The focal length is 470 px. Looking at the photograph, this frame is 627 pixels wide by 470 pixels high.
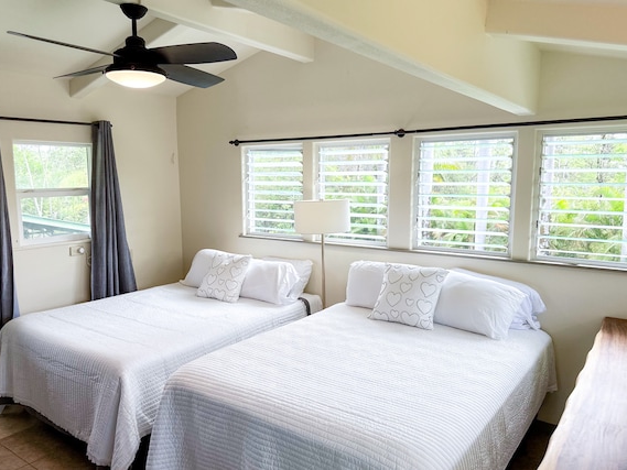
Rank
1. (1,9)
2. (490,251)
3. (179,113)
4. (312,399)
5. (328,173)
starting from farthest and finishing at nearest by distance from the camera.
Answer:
(179,113) > (328,173) > (490,251) > (1,9) > (312,399)

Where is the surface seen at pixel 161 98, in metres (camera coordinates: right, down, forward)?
(-1.47, -1.32, 4.56)

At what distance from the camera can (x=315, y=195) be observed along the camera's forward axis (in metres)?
3.99

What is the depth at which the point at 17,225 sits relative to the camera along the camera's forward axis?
3632 millimetres

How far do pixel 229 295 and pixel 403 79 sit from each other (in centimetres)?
208

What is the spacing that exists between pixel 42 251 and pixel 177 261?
138 centimetres

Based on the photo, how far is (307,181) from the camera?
4.00 meters

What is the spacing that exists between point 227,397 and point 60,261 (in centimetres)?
254

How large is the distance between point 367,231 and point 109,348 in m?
2.06

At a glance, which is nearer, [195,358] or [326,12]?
[326,12]

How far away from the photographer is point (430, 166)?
11.3 feet

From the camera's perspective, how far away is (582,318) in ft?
9.64

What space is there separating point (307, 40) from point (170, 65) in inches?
60.2

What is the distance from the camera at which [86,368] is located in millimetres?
2638

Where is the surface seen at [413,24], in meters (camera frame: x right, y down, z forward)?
(0.35, -0.73, 1.65)

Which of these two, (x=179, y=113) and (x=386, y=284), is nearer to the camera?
(x=386, y=284)

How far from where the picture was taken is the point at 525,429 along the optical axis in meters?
2.44

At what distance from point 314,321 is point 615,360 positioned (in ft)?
5.30

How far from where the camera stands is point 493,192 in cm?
322

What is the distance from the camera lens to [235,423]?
203cm

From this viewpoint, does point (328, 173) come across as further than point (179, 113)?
No

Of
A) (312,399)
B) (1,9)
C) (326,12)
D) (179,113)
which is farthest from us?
(179,113)

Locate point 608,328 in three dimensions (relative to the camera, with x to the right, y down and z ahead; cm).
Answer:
(161, 51, 263)
